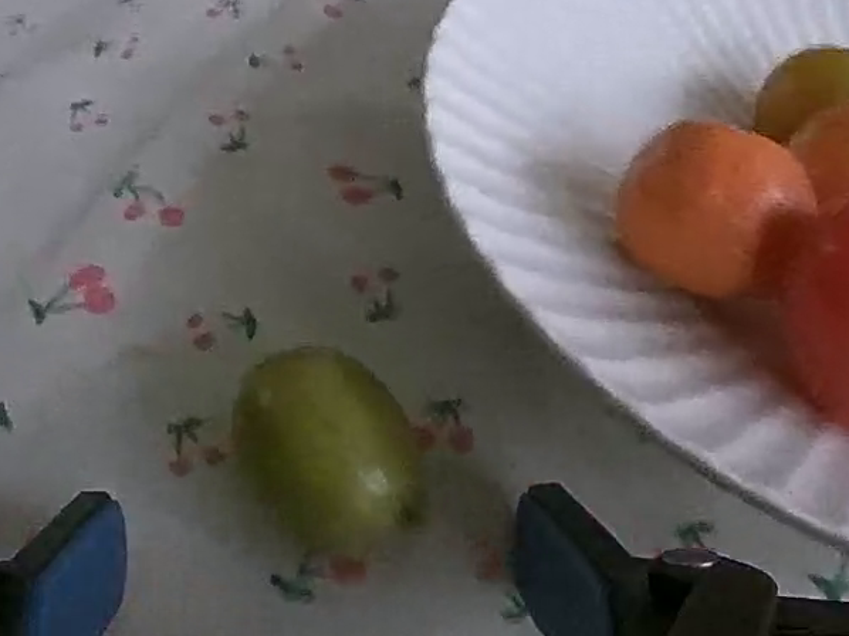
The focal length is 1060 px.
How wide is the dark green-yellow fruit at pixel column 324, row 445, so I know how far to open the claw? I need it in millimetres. 25 millimetres
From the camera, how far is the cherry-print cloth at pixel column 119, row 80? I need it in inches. 10.7 inches
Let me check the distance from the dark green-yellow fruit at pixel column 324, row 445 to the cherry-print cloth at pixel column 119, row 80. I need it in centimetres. 14.6 centimetres
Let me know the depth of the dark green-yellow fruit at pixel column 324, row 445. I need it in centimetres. 15.7 centimetres
